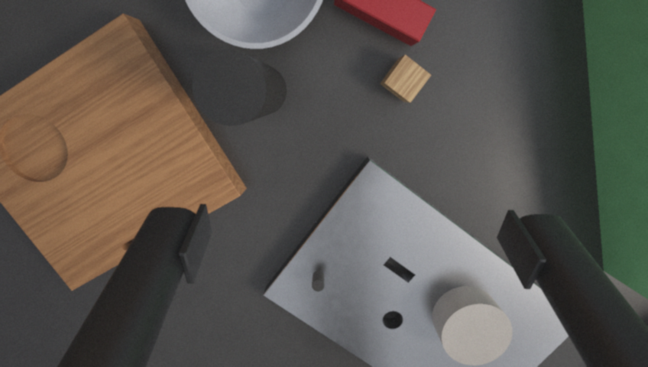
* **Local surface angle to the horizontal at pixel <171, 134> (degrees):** 0
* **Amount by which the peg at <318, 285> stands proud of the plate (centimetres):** 1.4
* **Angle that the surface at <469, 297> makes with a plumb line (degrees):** 0
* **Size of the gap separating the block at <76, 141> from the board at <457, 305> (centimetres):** 5.5
